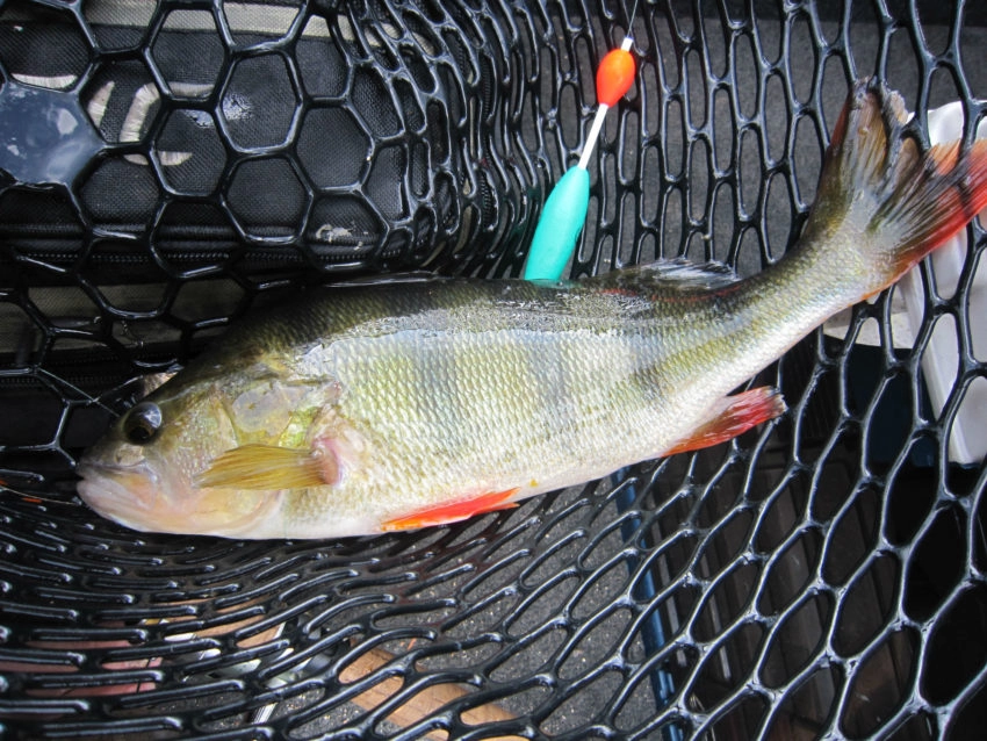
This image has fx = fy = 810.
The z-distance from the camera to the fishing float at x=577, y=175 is 11 inches.
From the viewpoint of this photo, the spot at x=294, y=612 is 9 inches away.
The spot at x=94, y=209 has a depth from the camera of 9 inches.
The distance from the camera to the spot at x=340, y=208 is 9 inches.
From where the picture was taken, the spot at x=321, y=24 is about 9 inches away.
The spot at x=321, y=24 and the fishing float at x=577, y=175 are 4 inches apart.
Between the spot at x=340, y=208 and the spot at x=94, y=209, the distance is 3 inches.
